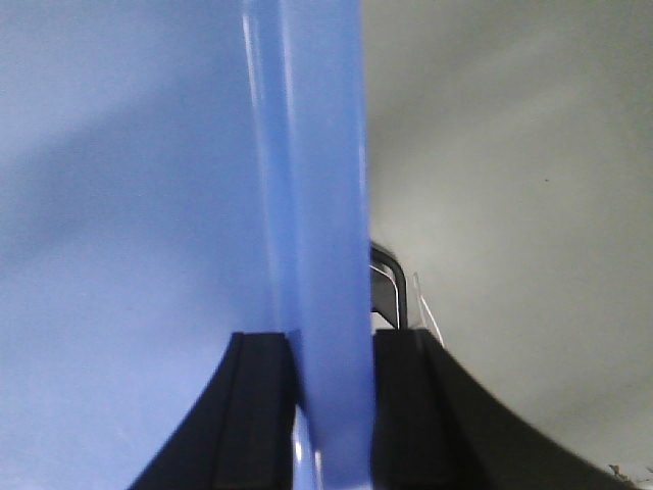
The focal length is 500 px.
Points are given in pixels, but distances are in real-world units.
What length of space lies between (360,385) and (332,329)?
12 mm

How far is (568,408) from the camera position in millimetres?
959

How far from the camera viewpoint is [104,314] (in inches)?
6.27

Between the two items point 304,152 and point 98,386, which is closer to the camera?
point 304,152

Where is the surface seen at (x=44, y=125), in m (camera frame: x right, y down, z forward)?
(-0.082, -0.030, 0.149)

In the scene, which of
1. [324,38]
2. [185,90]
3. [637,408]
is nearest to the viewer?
[324,38]

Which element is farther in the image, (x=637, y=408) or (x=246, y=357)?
(x=637, y=408)

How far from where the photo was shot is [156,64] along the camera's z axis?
0.481ft

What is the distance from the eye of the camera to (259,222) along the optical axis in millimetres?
167

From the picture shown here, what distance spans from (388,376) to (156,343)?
9.4 centimetres

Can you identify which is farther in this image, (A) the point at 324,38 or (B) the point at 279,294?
(B) the point at 279,294

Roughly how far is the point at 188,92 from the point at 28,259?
71mm

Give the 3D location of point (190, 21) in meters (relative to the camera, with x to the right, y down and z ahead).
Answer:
(-0.040, -0.061, 0.150)

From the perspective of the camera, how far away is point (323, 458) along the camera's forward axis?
104 mm

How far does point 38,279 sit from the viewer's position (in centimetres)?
15.6

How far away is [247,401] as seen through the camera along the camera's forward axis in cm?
8.8

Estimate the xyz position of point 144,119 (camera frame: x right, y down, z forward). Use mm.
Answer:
(-53, -32, 148)

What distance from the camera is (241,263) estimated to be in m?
0.167

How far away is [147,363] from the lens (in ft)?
0.542

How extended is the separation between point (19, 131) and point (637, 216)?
3.528ft

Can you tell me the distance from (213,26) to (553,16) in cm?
103.0

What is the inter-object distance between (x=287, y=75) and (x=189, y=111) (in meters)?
0.065

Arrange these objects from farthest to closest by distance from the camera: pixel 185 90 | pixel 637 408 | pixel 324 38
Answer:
1. pixel 637 408
2. pixel 185 90
3. pixel 324 38
